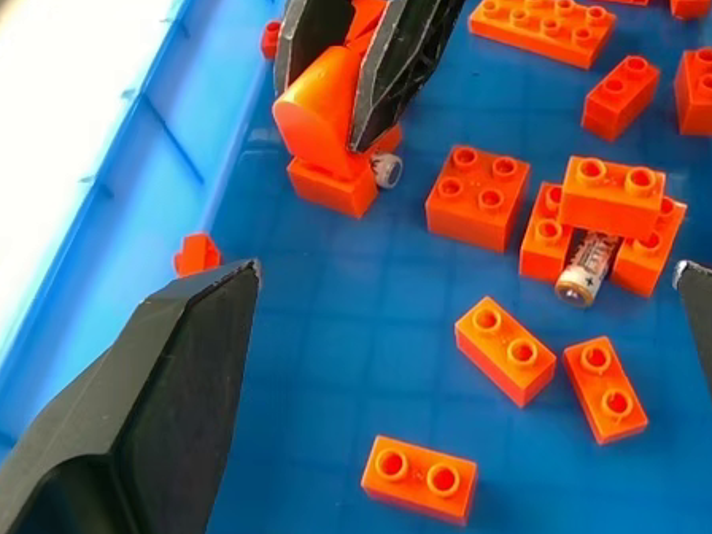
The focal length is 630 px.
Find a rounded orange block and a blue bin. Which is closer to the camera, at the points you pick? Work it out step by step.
Rounded orange block: at (313, 110), depth ≈ 20.5 cm
Blue bin: at (646, 518), depth ≈ 17.9 cm
Comparison: 17.9 < 20.5
Answer: blue bin
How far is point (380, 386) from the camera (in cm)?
20.6
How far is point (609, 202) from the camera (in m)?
0.193
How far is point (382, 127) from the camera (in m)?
0.216
